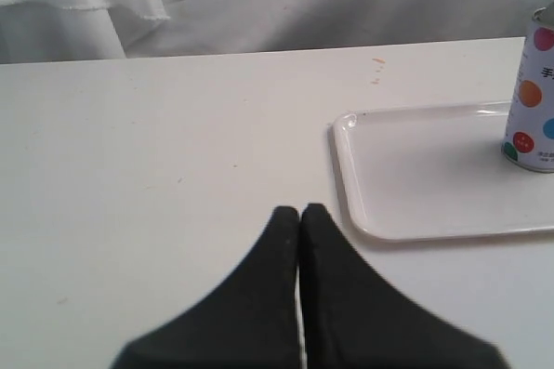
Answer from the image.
**Question:** Forward gap along the approach axis between gripper tips and the tray at pixel <418, 173>? If something is missing from the image, reply N/A.
**Answer:** 28.7 cm ahead.

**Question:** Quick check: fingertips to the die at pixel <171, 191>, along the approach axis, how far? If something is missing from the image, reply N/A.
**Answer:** N/A

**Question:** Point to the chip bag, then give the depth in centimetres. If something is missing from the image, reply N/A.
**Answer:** N/A

